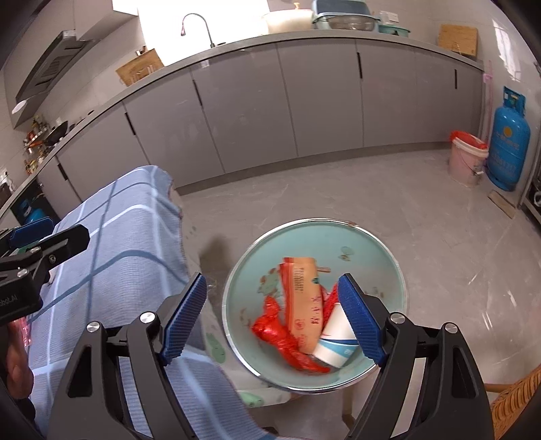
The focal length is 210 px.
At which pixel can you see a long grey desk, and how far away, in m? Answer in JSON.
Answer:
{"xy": [236, 44], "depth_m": 0.684}

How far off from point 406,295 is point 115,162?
1469mm

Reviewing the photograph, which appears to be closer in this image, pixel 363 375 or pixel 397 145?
pixel 363 375

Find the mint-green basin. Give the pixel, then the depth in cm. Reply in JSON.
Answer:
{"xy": [355, 244], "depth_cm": 27.6}

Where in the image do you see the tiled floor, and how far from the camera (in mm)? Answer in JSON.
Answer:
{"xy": [338, 189], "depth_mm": 984}

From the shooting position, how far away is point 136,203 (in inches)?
10.42

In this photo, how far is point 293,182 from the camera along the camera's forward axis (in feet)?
3.600

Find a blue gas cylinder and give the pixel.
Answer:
(507, 142)

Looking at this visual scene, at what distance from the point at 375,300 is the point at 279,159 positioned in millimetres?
1126

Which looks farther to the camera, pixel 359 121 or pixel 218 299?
pixel 359 121

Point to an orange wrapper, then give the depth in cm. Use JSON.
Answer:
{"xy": [300, 294], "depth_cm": 29.6}

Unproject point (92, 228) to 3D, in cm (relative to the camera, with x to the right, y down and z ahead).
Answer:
(-29.3, 1.0, 24.9)

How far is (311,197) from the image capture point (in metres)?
0.981

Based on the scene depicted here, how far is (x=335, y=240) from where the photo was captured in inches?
11.57

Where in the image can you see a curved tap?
(209, 35)

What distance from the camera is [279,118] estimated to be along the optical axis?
972 mm

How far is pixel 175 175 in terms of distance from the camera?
113.6 centimetres

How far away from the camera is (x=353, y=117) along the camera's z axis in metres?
0.977

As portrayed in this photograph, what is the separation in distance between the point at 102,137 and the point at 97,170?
26.1 centimetres

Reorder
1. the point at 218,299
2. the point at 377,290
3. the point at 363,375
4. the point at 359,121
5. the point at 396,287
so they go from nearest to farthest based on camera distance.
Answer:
the point at 363,375, the point at 396,287, the point at 377,290, the point at 218,299, the point at 359,121

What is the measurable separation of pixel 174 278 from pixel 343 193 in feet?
2.938

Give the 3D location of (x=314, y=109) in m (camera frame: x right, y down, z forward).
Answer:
(0.222, -0.579, 0.948)

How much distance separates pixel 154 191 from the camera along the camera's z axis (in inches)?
12.96
